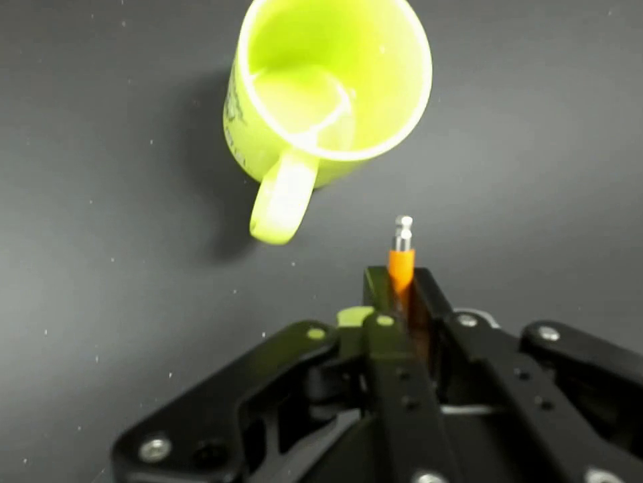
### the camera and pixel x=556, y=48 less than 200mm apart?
No

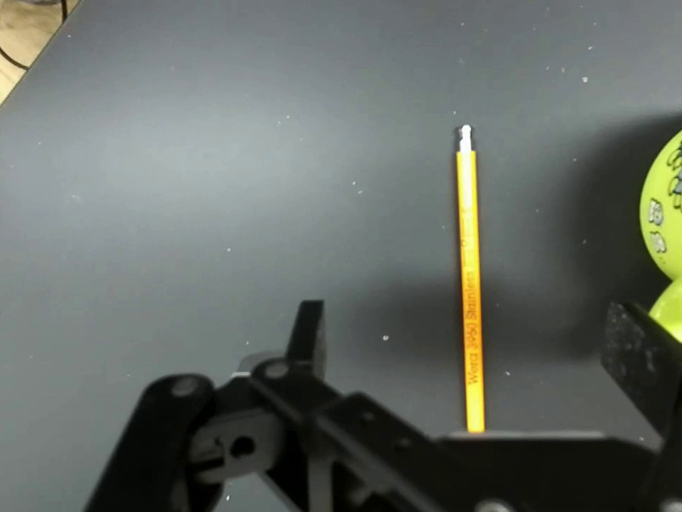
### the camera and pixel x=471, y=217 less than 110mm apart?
No

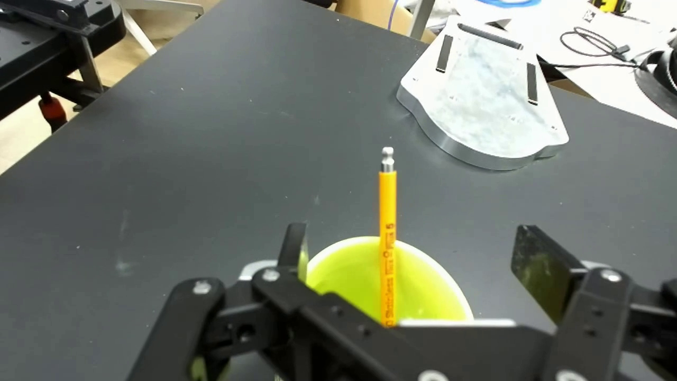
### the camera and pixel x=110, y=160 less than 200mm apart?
No

